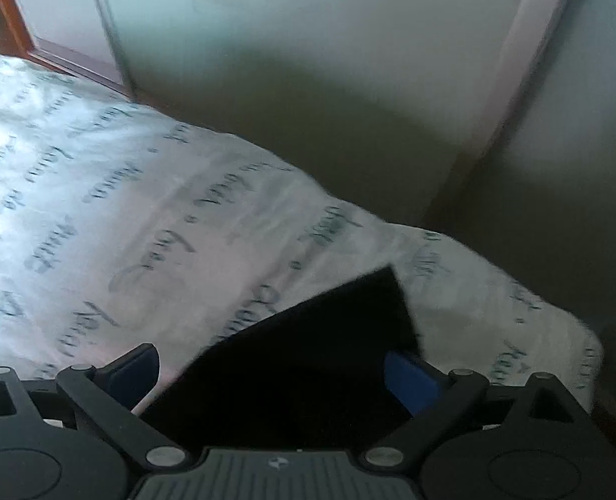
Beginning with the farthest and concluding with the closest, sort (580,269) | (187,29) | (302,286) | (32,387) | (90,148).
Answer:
(187,29)
(580,269)
(90,148)
(302,286)
(32,387)

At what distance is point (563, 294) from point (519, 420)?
19.06 inches

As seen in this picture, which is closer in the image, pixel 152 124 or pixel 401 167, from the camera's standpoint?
pixel 152 124

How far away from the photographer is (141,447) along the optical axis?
6.0 centimetres

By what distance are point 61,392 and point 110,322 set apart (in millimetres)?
112

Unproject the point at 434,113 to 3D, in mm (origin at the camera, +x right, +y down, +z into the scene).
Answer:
(142, -151, 374)

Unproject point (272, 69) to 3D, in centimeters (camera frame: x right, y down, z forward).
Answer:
(-4.5, -24.5, 45.7)

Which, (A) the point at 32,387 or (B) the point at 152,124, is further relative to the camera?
(B) the point at 152,124

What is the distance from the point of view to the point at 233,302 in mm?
183

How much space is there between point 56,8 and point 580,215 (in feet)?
3.753

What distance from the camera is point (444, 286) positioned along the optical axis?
196 millimetres

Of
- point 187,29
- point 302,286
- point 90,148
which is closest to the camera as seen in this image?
point 302,286

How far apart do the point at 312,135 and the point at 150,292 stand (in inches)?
15.54

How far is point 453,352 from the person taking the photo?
0.177m

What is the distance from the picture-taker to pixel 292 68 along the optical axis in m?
0.438

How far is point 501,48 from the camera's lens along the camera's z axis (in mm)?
267

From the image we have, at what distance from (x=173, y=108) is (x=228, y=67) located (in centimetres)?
22.9

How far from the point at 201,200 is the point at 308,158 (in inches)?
14.71

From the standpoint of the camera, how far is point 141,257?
7.63 inches

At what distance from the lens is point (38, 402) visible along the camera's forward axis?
73 mm

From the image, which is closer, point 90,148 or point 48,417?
point 48,417

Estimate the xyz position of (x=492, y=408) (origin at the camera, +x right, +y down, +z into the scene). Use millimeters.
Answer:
(49, 40, 81)

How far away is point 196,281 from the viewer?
18.8 cm
